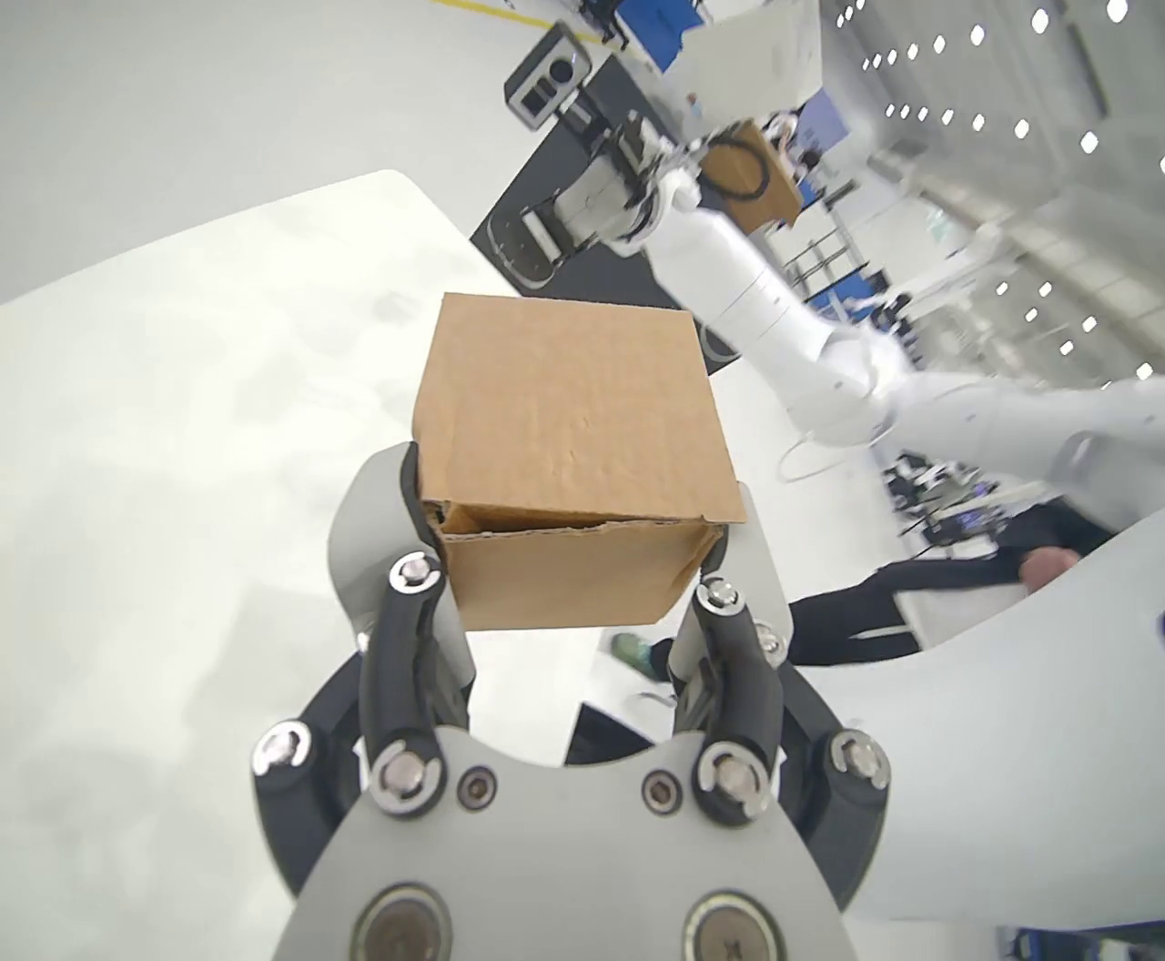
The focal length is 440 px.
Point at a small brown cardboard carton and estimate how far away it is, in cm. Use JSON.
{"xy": [580, 489], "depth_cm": 10.3}
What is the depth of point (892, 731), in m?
0.328
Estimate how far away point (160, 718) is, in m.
0.258
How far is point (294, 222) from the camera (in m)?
0.457
